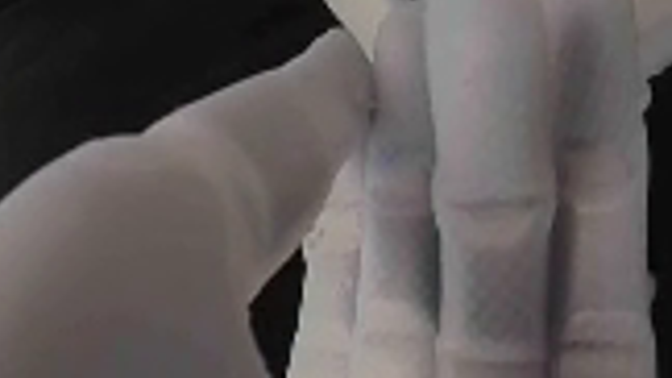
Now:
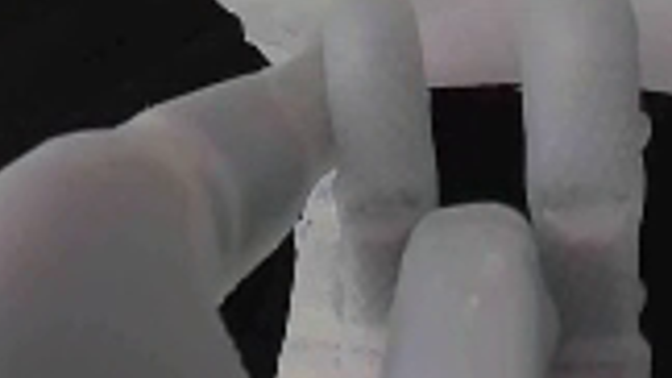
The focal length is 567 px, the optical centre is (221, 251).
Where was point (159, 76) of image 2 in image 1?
[250, 62]
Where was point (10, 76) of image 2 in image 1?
[98, 57]
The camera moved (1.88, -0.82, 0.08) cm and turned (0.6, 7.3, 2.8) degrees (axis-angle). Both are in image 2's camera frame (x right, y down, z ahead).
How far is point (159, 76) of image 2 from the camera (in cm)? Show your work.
Match in image 1: (250, 62)
Lens distortion: too large to triangulate
Depth by eye ≈ 83.4 cm
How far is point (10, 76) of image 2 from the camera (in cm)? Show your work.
Match in image 1: (98, 57)
Lens distortion: too large to triangulate
Depth by eye ≈ 102.7 cm
